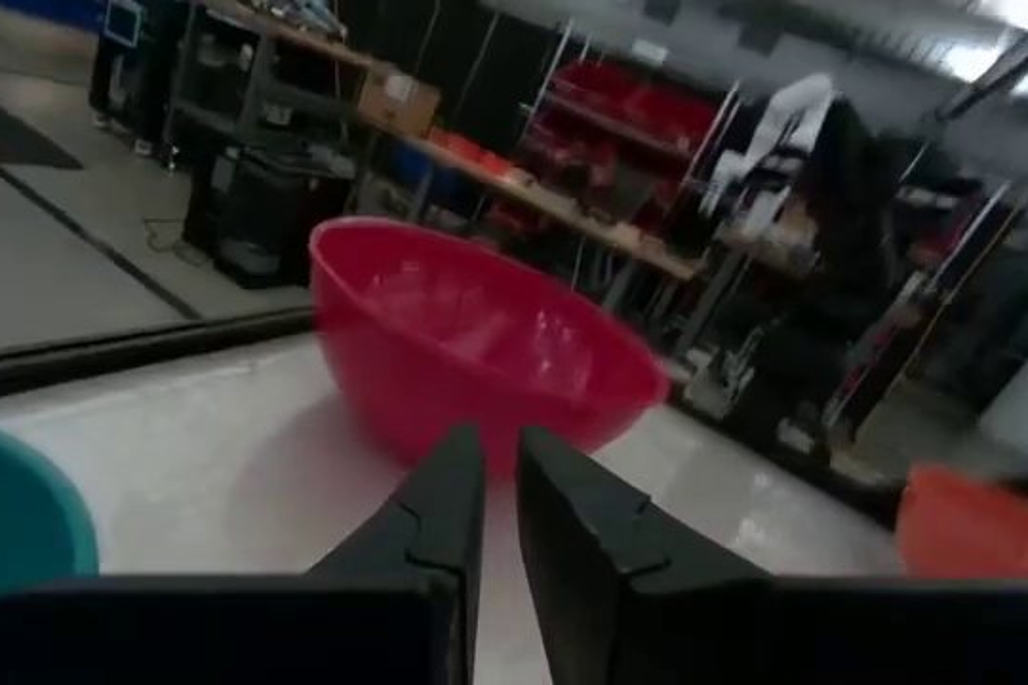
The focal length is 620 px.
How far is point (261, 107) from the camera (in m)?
3.33
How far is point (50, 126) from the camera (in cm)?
328.6
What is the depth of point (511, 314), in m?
0.50
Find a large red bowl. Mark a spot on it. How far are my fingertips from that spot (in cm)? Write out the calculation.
Where the fingertips would meet: pixel (511, 455), depth ≈ 11.0 cm
Large red bowl: pixel (556, 368), depth ≈ 47.0 cm
Forward = object depth − fingertip depth = 47.0 − 11.0 = 36.0 cm
Right of the fingertips ≈ 6.8 cm
Down from the fingertips ≈ -0.4 cm
Straight-line distance = √(forward² + right² + down²) = √(36.0² + 6.8² + (-0.4)²) = 36.6 cm
